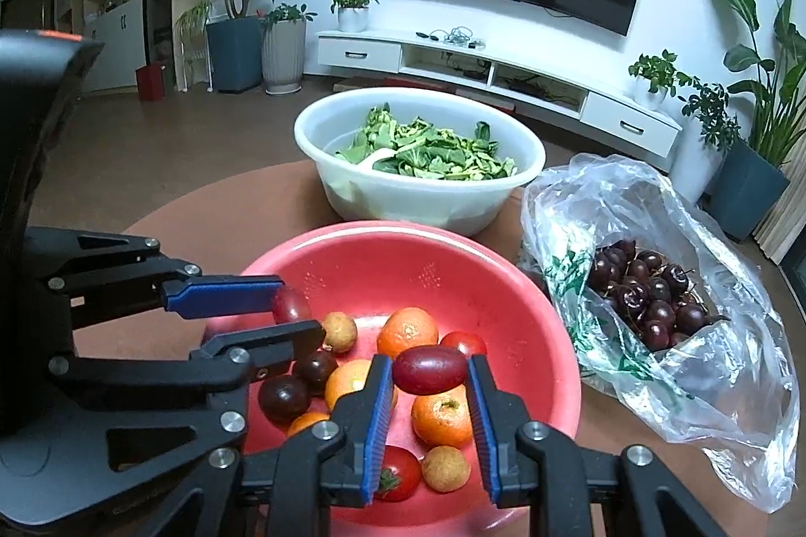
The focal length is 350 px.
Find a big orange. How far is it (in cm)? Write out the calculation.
Pixel: (409, 327)
Endpoints: (376, 340), (435, 321)
Apparent span = √((435 - 376)² + (340 - 321)²) = 62 px
Physical span ≈ 3.6 cm
Distance from the camera = focal length × physical span / apparent span = 350 × 3.6 / 62 = 20.3 cm
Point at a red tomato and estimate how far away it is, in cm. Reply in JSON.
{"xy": [399, 476], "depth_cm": 14.6}
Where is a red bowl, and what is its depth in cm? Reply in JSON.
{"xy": [368, 270], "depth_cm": 23.2}
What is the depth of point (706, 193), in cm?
160.5
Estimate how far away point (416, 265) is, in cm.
23.5
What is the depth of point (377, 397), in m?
0.093
